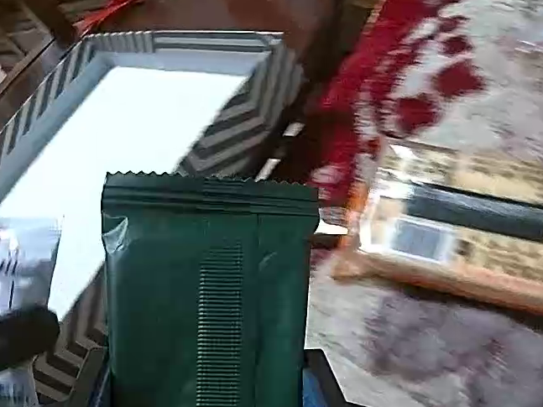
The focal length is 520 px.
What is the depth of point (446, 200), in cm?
18.1
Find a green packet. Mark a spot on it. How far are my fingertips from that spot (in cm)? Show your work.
Where the fingertips would meet: pixel (207, 387), depth ≈ 12.9 cm
Green packet: pixel (207, 259), depth ≈ 11.7 cm
Ahead = object depth − fingertip depth = 11.7 − 12.9 = -1.2 cm
Right of the fingertips ≈ 0.0 cm
Down from the fingertips ≈ -3.3 cm
Total distance = √(ahead² + right² + down²) = √((-1.2)² + 0.0² + (-3.3)²) = 3.5 cm
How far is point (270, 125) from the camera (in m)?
0.273
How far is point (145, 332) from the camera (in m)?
0.114
